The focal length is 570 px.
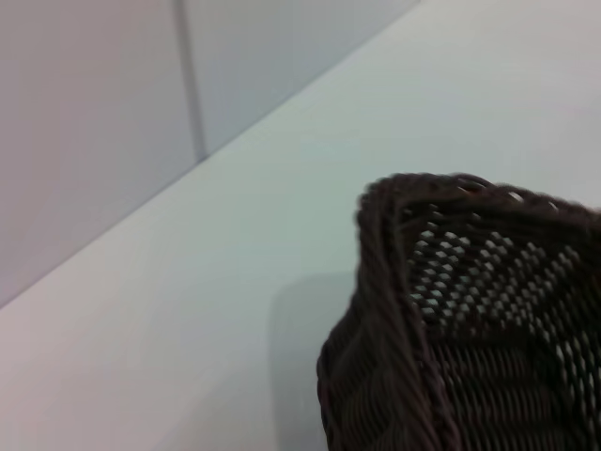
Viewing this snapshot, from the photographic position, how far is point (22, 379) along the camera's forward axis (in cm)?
37.4

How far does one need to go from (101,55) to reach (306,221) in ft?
0.591

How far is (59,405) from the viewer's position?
363 millimetres

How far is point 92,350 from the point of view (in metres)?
0.382

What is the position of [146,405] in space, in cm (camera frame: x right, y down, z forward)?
(-9.2, 11.1, 36.0)

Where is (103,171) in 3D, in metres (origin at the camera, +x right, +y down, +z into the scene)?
(-0.134, -0.040, 0.404)

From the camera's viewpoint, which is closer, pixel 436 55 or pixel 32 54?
pixel 32 54

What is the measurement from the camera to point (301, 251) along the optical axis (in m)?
0.416

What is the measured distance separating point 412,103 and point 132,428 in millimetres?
344

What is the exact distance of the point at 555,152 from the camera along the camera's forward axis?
1.550 ft

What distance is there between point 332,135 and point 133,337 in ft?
0.754

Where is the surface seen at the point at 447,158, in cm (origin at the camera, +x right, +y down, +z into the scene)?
(12.5, -5.7, 46.7)

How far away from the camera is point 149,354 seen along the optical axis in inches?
14.89

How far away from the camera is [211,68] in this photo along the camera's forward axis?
42.5 centimetres

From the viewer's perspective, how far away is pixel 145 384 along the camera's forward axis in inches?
14.45

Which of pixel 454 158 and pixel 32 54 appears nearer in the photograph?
pixel 32 54

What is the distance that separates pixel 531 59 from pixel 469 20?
0.080 meters

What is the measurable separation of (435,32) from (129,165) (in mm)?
333

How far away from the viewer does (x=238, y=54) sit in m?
0.430

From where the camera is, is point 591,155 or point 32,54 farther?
point 591,155

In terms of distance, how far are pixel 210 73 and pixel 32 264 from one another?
0.186 m
